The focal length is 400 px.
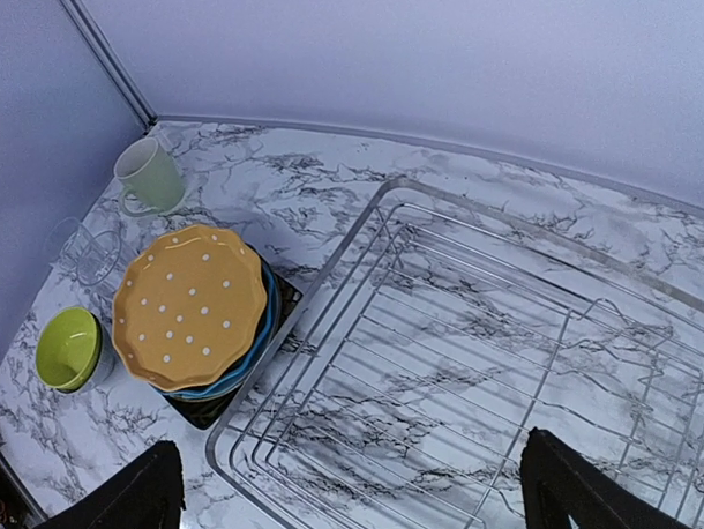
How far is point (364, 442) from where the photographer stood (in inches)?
14.27

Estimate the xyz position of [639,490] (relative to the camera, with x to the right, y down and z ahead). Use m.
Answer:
(0.283, 0.220, 0.274)

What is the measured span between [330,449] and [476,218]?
309mm

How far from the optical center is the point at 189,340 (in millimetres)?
398

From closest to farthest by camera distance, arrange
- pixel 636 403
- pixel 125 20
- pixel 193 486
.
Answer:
pixel 636 403 → pixel 193 486 → pixel 125 20

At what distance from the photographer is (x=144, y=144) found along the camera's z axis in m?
0.53

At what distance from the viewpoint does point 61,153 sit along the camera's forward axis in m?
0.62

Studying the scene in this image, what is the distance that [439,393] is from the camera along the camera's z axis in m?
0.37

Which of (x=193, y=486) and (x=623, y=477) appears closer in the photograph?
(x=623, y=477)

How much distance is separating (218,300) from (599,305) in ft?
1.37

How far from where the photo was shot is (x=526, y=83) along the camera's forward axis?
41.0 centimetres

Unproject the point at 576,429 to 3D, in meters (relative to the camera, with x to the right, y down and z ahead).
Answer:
(0.219, 0.160, 0.323)

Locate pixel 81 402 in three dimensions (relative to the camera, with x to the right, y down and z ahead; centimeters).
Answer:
(-37.6, 19.2, 44.2)

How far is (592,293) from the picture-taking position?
38.5cm

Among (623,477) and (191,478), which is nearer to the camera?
(623,477)

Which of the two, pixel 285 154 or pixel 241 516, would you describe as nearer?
pixel 241 516

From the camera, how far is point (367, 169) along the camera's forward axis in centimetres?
53.6

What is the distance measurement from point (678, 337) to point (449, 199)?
1.069 feet

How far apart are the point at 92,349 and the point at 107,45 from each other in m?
0.61

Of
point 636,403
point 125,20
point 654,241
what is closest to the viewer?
point 636,403

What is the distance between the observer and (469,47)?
15.89 inches

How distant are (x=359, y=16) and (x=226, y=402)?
1.547 feet

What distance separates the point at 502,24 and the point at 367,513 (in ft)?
1.70
